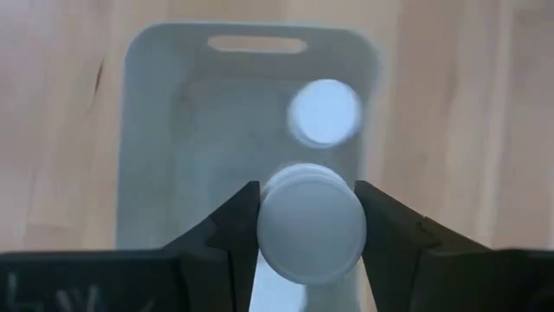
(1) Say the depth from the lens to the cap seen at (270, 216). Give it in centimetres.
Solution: Roughly 8.8 centimetres.
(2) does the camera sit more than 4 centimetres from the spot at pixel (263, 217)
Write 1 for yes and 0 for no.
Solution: 1
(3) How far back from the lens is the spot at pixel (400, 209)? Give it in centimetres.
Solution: Close to 8.1 centimetres.
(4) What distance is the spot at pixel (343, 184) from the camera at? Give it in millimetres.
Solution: Around 89 millimetres.
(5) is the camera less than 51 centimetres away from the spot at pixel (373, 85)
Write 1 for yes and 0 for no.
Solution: 1
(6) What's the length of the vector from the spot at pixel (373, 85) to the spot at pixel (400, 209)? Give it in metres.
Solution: About 0.172 metres, straight-line.
